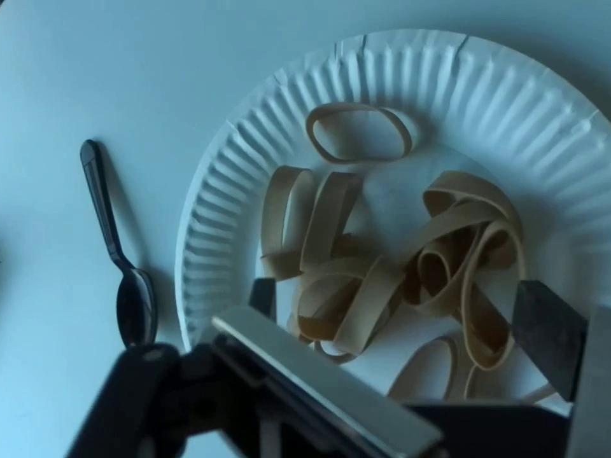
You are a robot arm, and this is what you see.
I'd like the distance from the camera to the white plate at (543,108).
0.190 meters
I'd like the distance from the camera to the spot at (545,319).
0.143 meters
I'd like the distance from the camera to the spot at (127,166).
0.312 meters
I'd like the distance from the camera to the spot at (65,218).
0.337 meters
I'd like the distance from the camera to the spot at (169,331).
0.288 meters
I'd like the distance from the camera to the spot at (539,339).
0.146 meters
